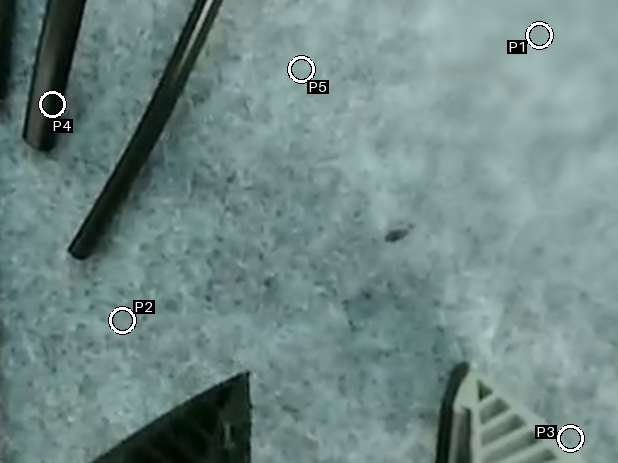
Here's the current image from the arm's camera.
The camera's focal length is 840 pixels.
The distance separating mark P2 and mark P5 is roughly 4.7 cm.
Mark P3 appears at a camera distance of 12.1 cm.
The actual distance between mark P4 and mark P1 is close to 6.9 cm.
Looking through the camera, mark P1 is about 11.6 cm away.
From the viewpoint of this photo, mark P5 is 12.1 cm away.
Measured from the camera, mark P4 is 12.1 cm away.
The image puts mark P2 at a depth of 12.8 cm.
